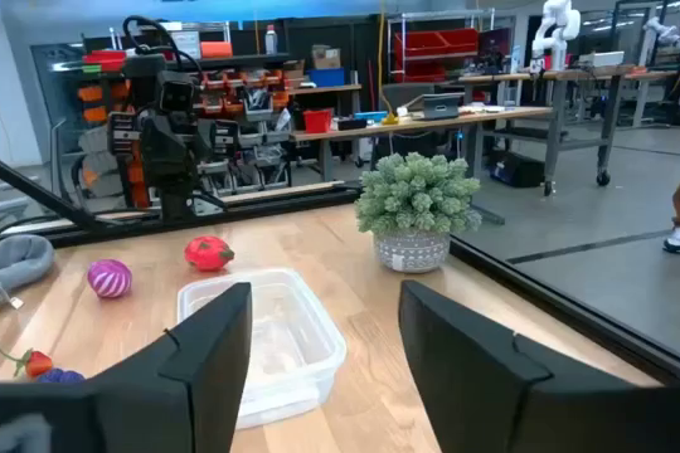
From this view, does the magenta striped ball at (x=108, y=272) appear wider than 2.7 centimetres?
yes
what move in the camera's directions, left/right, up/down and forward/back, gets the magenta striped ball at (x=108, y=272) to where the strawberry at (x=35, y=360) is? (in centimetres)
left by 1.6 centimetres, down by 7.0 centimetres and back by 12.1 centimetres
